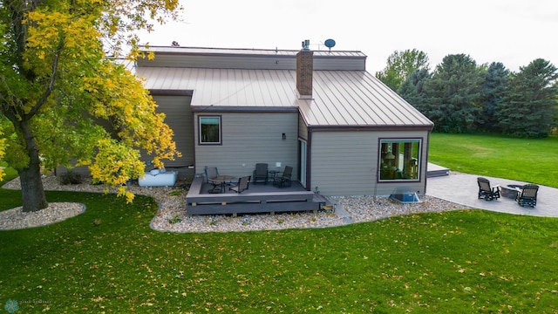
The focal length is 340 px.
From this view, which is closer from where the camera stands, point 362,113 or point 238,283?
point 238,283

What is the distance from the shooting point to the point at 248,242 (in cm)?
854

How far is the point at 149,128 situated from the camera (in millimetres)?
9578

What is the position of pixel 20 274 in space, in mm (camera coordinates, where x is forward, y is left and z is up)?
(6867, 5248, -2381)

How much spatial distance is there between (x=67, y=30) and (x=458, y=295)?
364 inches

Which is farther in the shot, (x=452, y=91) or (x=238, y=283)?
(x=452, y=91)

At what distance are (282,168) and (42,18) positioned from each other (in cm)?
922

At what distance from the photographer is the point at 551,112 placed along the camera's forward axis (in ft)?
112

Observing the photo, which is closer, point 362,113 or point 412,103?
point 362,113

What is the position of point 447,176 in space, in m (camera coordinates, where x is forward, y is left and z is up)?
(16.61, -8.28, -0.96)

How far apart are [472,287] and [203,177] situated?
9684 millimetres

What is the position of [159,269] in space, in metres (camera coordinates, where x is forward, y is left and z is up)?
(7.12, 2.52, -2.36)

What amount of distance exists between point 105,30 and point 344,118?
27.0 feet

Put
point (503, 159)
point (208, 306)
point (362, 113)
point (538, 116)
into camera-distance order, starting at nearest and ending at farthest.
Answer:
point (208, 306) < point (362, 113) < point (503, 159) < point (538, 116)

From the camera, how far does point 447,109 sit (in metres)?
39.1

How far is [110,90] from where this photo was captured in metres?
8.65

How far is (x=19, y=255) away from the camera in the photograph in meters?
7.73

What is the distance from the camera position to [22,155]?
9273 mm

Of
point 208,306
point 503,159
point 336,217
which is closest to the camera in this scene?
point 208,306

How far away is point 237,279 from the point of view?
673 centimetres

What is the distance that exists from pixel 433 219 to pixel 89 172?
1411 cm

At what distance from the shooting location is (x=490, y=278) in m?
6.86

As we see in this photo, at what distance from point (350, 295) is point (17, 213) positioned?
1013 centimetres
